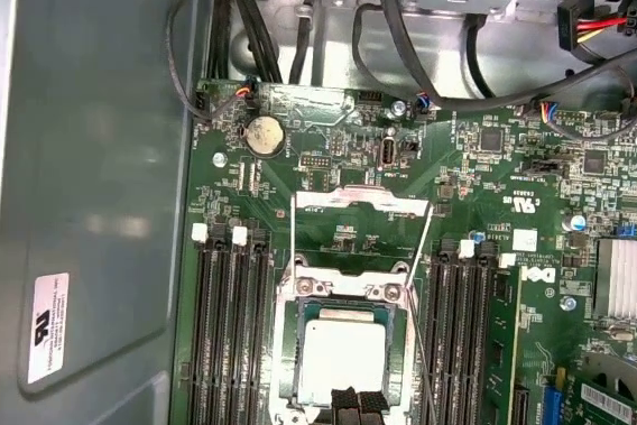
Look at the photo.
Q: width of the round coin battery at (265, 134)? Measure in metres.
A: Approximately 0.021 metres.
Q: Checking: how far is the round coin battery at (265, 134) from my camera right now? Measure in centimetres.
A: Roughly 23.4 centimetres.
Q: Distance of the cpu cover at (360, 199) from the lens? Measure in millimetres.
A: 238 millimetres from the camera.
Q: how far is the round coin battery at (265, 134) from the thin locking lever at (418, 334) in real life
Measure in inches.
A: Just about 5.3 inches.
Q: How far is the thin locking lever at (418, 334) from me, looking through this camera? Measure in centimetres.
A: Maybe 23.4 centimetres.
